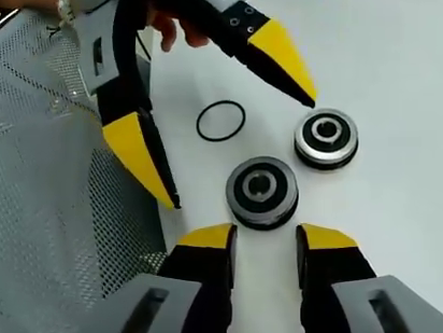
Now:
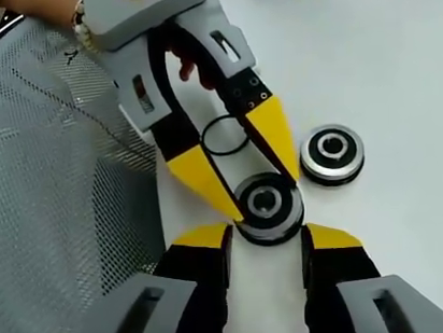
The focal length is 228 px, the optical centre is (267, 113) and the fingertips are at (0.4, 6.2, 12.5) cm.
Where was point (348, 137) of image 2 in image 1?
[342, 121]
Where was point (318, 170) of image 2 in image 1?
[312, 154]
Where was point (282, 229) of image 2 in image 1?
[277, 214]
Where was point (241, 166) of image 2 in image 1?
[236, 151]
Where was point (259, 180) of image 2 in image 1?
[254, 164]
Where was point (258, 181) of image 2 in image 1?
[253, 165]
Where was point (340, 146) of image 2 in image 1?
[334, 130]
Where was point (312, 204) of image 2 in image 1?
[306, 189]
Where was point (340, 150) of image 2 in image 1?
[334, 134]
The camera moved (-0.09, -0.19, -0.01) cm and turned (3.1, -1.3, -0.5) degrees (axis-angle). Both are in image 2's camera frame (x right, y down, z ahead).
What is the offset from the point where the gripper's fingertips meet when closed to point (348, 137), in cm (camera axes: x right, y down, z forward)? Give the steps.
Same point in image 1: (342, 121)
Lens distortion: small
Corrected for the turn = (342, 121) rotated by (-3.1, 1.3, 0.5) degrees = (348, 134)
Disparity in y = 134 − 137 = -3 px, too small to triangulate
Depth ≈ 14.2 cm
Right of the camera ≈ 5.3 cm
Down from the camera ≈ 1.6 cm
From the fingertips = (right, down, depth) − fingertips = (5.3, 1.6, 14.2) − (0.4, 6.2, 12.5) = (4.9, -4.6, 1.7) cm
Between the fingers? no
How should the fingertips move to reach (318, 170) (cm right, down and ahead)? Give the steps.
Same point in image 1: (312, 154)
Lens distortion: small
Corrected for the turn = (312, 154) rotated by (-3.1, 1.3, 0.5) degrees = (318, 168)
Disparity in y = 168 − 170 = -2 px, too small to triangulate
Depth ≈ 13.1 cm
Right of the camera ≈ 3.1 cm
Down from the camera ≈ 3.4 cm
From the fingertips = (right, down, depth) − fingertips = (3.1, 3.4, 13.1) − (0.4, 6.2, 12.5) = (2.7, -2.8, 0.6) cm
Between the fingers? no
